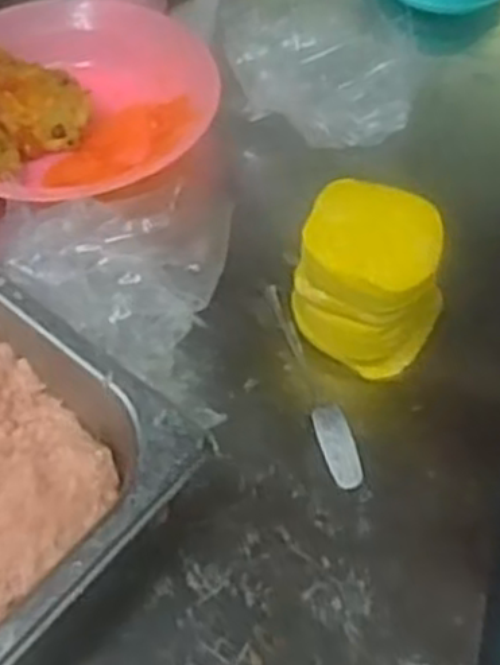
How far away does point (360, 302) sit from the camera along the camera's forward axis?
537 millimetres

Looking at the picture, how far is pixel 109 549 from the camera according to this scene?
1.468 ft

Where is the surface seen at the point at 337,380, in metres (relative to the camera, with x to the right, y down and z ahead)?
(0.051, 0.027, 0.583)

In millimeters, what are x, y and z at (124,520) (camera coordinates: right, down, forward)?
(-57, 84, 453)

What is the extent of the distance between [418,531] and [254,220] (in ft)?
0.794

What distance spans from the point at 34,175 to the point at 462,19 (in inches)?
15.23

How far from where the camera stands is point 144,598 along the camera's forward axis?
0.501 metres

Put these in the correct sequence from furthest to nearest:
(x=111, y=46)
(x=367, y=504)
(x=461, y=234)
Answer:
(x=111, y=46)
(x=461, y=234)
(x=367, y=504)

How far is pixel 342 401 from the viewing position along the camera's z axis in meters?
0.574

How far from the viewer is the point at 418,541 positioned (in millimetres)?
524

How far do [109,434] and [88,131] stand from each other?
0.896ft

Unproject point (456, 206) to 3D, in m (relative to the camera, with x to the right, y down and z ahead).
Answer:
(0.138, -0.085, 0.651)

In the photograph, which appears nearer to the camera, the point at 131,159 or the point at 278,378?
the point at 278,378

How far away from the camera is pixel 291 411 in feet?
1.846

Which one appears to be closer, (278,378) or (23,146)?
(278,378)

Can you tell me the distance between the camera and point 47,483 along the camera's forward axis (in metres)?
0.480

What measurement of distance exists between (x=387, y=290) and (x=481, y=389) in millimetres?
96

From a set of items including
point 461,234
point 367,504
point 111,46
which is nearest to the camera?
point 367,504

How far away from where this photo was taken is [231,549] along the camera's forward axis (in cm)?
51.7

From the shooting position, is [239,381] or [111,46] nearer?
[239,381]

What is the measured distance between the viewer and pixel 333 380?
0.582 m

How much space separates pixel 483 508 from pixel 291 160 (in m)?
0.284

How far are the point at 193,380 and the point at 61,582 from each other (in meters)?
0.168
